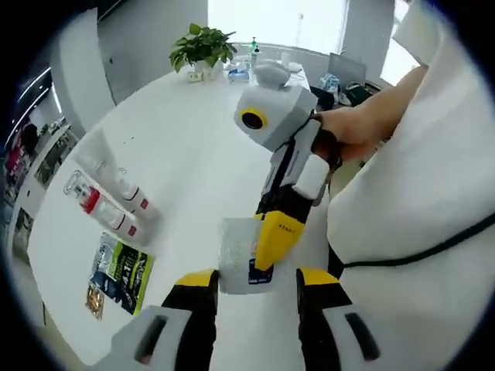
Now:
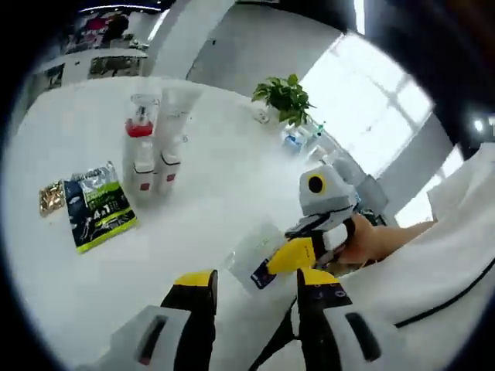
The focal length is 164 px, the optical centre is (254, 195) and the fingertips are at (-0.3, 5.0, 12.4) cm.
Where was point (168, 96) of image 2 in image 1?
[82, 159]
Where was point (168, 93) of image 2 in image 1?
[81, 157]
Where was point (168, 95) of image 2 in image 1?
[82, 158]
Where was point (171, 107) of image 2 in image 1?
[93, 162]
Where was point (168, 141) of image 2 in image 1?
[114, 184]
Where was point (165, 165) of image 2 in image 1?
[130, 200]
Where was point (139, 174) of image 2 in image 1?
[119, 228]
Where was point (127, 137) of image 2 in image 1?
[89, 214]
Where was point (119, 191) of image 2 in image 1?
[124, 247]
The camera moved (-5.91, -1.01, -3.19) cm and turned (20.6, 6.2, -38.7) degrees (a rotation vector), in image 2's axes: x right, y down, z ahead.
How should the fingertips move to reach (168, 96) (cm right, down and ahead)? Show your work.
Same point in image 1: (82, 159)
Lens distortion: too large to triangulate
Depth by eye ≈ 15.9 cm
Right of the camera ≈ -11.0 cm
Down from the camera ≈ -12.8 cm
Offset = (right, down, depth) − fingertips = (-11.0, -12.8, 15.9) − (-0.3, 5.0, 12.4) = (-10.7, -17.8, 3.5) cm
Would the fingertips close on that exact spot? no
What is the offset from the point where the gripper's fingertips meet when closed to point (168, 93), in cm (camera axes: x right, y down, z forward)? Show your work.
Same point in image 1: (81, 157)
Lens distortion: too large to triangulate
Depth by eye ≈ 15.7 cm
Right of the camera ≈ -11.0 cm
Down from the camera ≈ -13.0 cm
Offset = (right, down, depth) − fingertips = (-11.0, -13.0, 15.7) − (-0.3, 5.0, 12.4) = (-10.7, -18.0, 3.3) cm
Would the fingertips close on that exact spot? no
